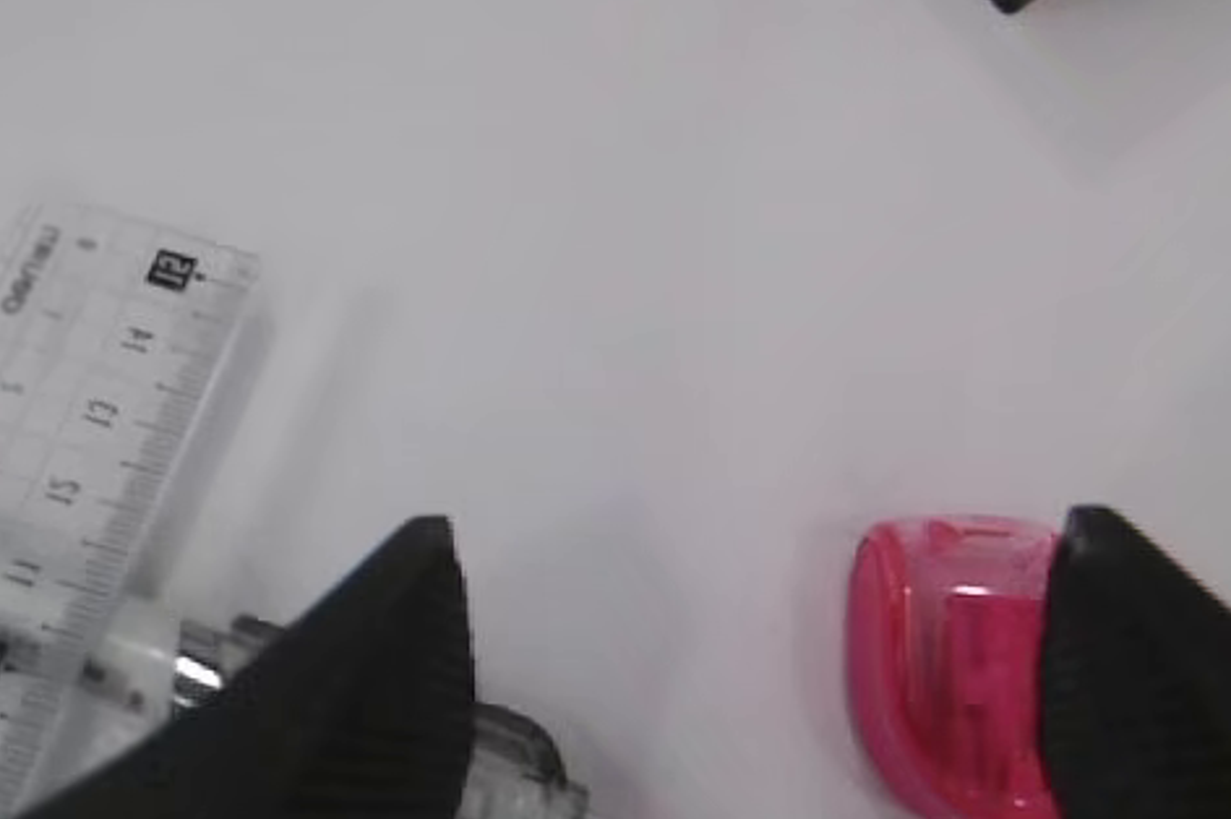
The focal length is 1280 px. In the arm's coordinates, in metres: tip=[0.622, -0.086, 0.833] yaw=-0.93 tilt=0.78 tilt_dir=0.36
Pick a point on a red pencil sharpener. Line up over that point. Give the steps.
Red pencil sharpener: pixel (948, 590)
Spot straight below the gripper: (631, 598)
Offset right in the picture ~ 0.040 m
Offset up in the picture ~ 0.000 m
Picture right, in the arm's axes = (cos(yaw), sin(yaw)) = (cos(-0.93), sin(-0.93)) = (0.598, -0.802)
Picture up, in the arm's axes = (-sin(yaw), cos(yaw)) = (0.802, 0.598)
Move = offset right * picture right + offset up * picture up = 0.040 * (0.598, -0.802) + 0.000 * (0.802, 0.598) = (0.024, -0.032) m
New position = tip + move = (0.622, -0.086) + (0.024, -0.032) = (0.646, -0.118) m
Length of the move = sqrt(0.024**2 + (-0.032)**2) = 0.040 m
Lined up already (within 0.02 m)? 0.040 >= 0.02, so no
